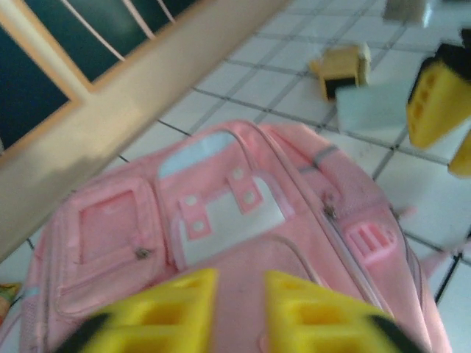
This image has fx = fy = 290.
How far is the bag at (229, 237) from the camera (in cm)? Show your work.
Physical size ≈ 38.4 cm
Opposite edges: (41, 237), (404, 237)
Size in the image = 404 - 41 = 363 px
Distance = focal length × physical size / size in the image = 290 × 38.4 / 363 = 30.7 cm
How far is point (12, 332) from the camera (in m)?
0.367
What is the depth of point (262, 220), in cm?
27.4
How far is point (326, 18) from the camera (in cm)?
59.4
